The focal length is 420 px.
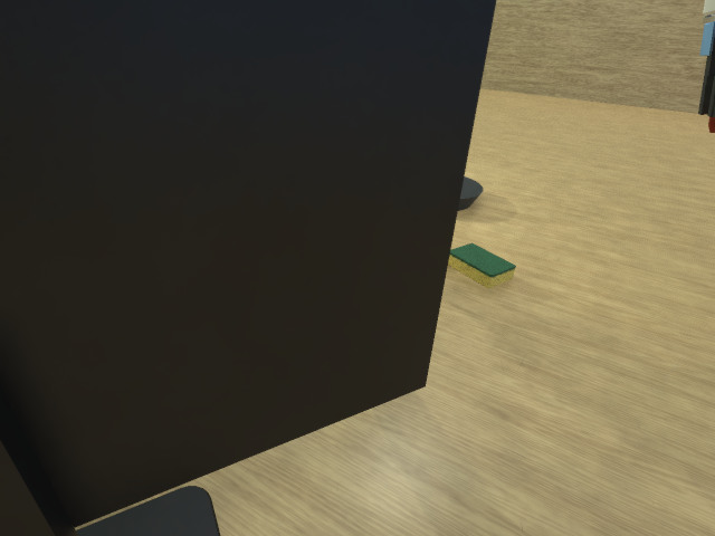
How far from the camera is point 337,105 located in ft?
0.72

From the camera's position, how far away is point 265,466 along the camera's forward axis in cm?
45.5

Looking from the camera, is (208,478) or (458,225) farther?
(458,225)

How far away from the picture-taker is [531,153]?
68.09 inches

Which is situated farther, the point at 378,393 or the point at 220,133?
the point at 378,393

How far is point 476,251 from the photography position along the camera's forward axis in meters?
0.86

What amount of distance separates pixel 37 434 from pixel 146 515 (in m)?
0.22

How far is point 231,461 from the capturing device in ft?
1.01

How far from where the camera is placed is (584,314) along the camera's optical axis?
2.419ft

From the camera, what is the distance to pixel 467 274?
82.6 cm

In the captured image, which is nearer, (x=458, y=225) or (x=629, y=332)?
(x=629, y=332)

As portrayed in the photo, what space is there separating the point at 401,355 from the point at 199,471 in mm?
173

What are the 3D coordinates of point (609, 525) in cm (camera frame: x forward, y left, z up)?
(41.8, -25.2, -25.8)

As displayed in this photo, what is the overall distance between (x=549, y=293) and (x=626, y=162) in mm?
1237

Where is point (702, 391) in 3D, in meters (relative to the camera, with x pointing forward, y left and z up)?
(0.588, -0.484, -0.174)

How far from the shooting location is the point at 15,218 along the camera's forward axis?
17.5 centimetres

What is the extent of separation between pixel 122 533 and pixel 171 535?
1.75 inches

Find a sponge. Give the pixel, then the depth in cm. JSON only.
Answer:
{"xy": [480, 265], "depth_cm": 80.8}
